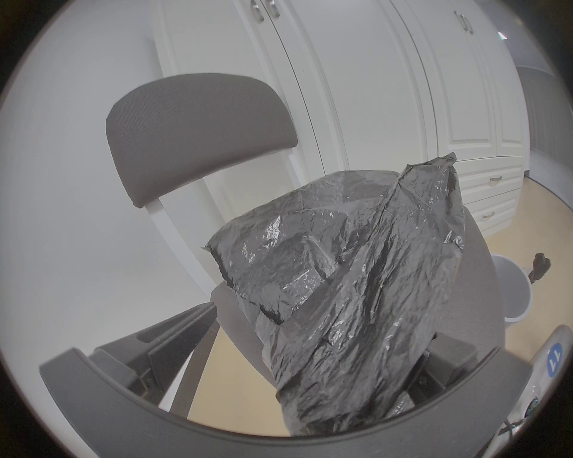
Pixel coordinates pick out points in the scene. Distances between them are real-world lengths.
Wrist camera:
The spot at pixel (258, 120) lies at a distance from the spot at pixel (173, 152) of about 7.3 inches.
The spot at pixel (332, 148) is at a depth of 15.9 inches.
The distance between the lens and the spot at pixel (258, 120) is 10.7 inches.
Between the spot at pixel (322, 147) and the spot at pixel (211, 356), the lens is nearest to the spot at pixel (322, 147).
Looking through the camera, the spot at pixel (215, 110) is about 8.1 inches away.
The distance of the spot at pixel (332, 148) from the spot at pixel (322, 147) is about 1.2 inches.
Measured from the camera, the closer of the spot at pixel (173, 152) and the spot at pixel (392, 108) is the spot at pixel (173, 152).
